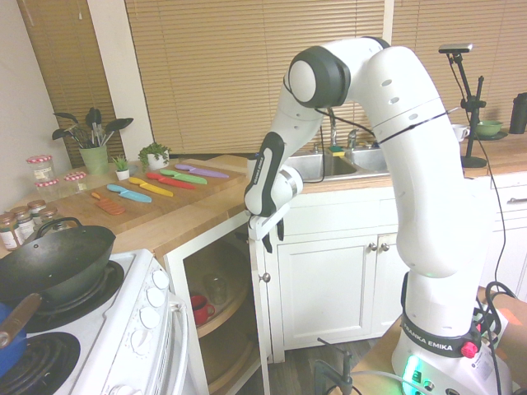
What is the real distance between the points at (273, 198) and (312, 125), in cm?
21.9
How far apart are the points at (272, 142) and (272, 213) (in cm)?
20.4
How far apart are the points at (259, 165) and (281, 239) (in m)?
0.421
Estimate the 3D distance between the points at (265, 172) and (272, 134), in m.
0.097
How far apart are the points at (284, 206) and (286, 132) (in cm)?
40.3
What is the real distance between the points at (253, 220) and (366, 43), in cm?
57.7
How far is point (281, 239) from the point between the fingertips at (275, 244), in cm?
3.1
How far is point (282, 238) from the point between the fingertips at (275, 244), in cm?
3.3
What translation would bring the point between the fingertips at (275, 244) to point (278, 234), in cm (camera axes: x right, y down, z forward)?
1.2, -3.7, 0.7
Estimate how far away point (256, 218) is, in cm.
99.3
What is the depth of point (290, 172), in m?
0.907
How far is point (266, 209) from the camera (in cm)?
85.2
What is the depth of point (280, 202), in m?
0.873
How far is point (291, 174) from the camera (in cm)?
90.4
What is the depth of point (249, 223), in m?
0.989
